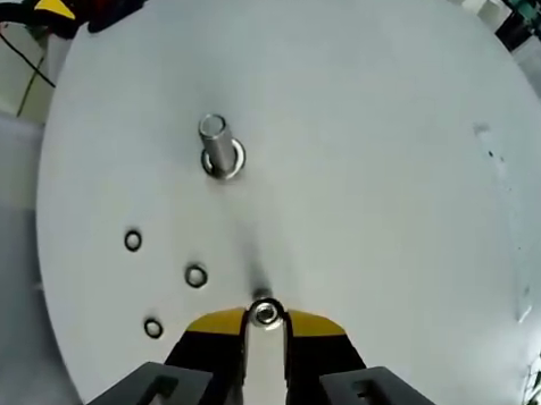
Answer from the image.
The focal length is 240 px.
<question>As seen in the photo, which lies farther from the camera: the point at 373,297 or the point at 173,64?</question>
<answer>The point at 173,64</answer>
<question>distance camera the point at 156,297</question>
<answer>About 170mm</answer>
<question>Is the point at 159,337 more than 300mm from where the picture was taken? Reply YES or NO.</question>
<answer>NO</answer>
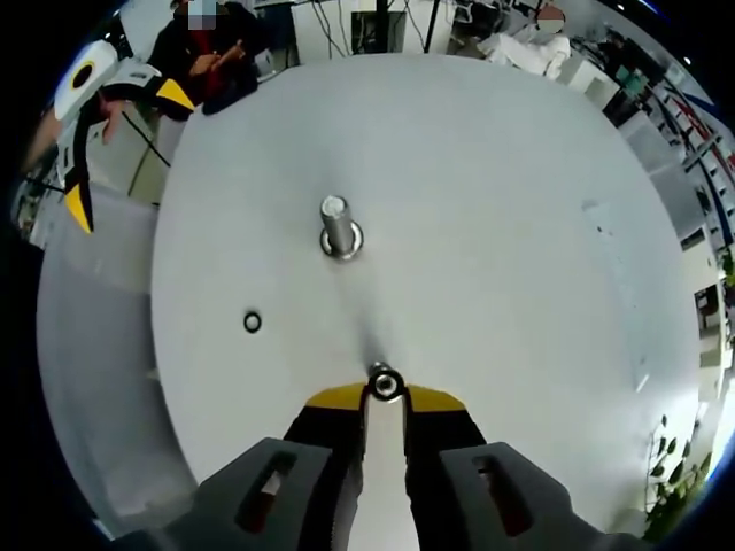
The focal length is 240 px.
<question>As seen in the photo, which lies farther from the camera: the point at 192,148 or the point at 493,406?</question>
<answer>The point at 192,148</answer>
<question>distance camera the point at 490,457</question>
<answer>About 52mm</answer>
<question>Is the point at 355,263 more than 510mm from where the picture was taken? Reply YES or NO.</question>
<answer>NO</answer>
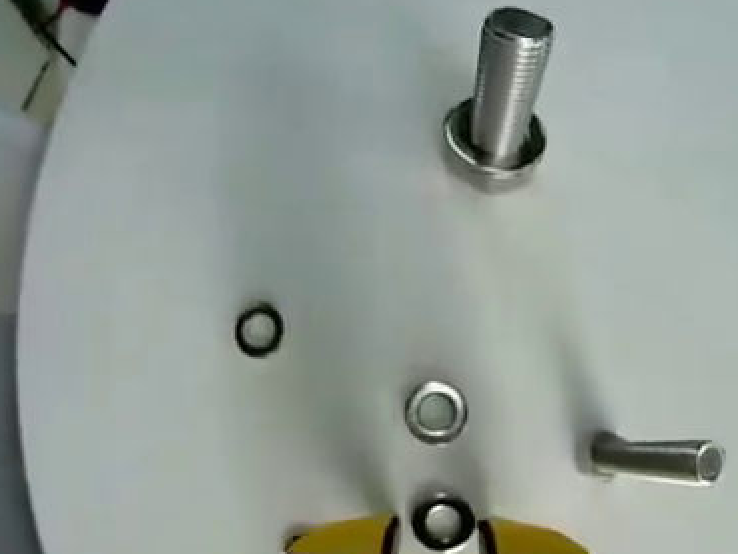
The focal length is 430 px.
<question>As seen in the photo, which lies farther from the camera: the point at 357,203 or the point at 576,298?</question>
<answer>The point at 357,203</answer>
<question>distance camera the point at 648,482</question>
<answer>About 104mm</answer>
<question>Is the point at 179,219 more than 300mm from where the picture was taken? Reply YES or NO.</question>
<answer>NO</answer>
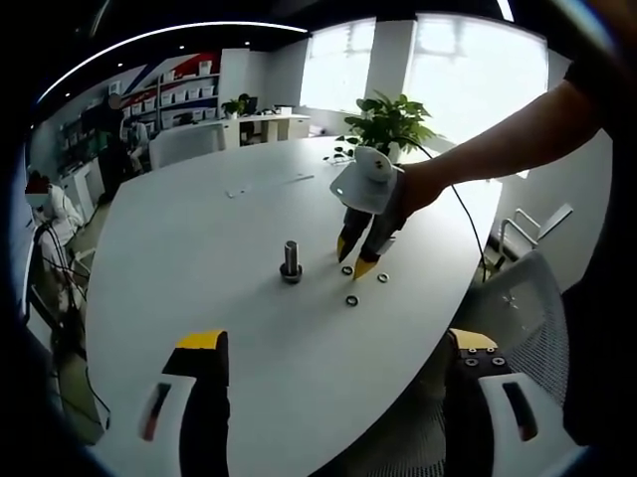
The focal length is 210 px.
<question>As seen in the photo, which lies farther from the camera: the point at 328,123 or the point at 236,396?</question>
<answer>The point at 328,123</answer>
<question>distance camera the point at 329,115</question>
<answer>About 3257mm</answer>
<question>Is the point at 427,271 more than 720mm from where the picture was taken? Reply YES or NO.</question>
<answer>NO</answer>
